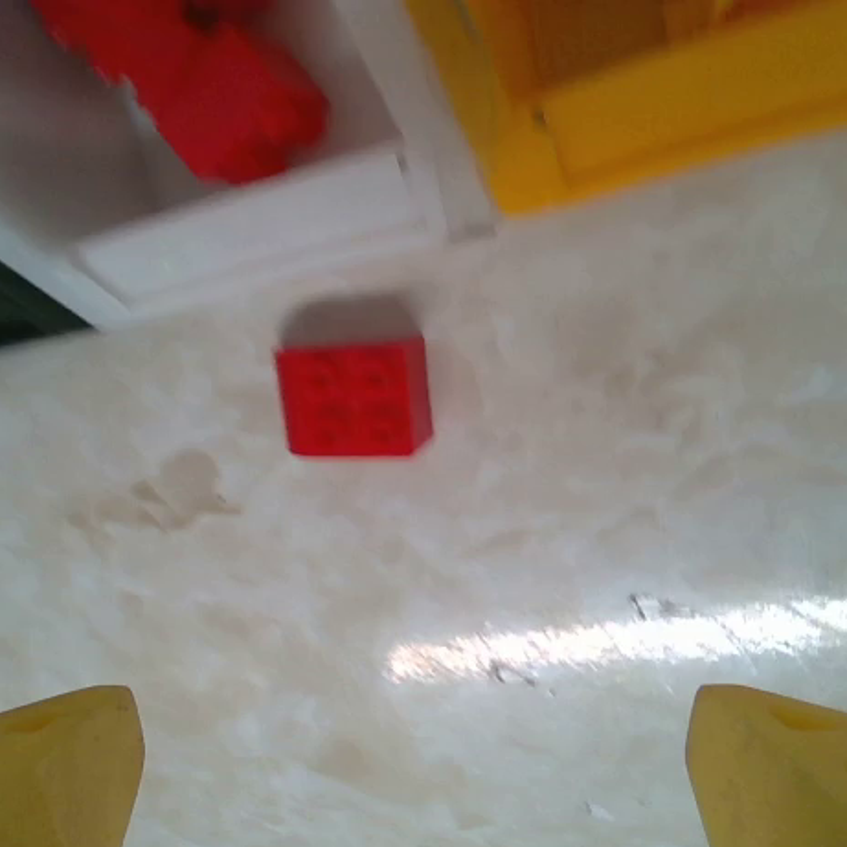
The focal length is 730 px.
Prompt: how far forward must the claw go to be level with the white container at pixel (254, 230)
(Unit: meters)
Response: 0.109 meters.

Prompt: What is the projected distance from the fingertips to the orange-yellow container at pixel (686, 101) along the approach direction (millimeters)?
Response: 81 millimeters.

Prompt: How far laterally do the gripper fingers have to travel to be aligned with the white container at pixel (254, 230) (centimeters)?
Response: 3.7 centimeters to the left.

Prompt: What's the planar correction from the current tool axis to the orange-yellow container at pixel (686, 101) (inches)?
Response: 2.0 inches to the right, then 2.9 inches up.

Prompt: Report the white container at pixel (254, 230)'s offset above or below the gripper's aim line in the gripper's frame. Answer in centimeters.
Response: 4.4 centimeters up.

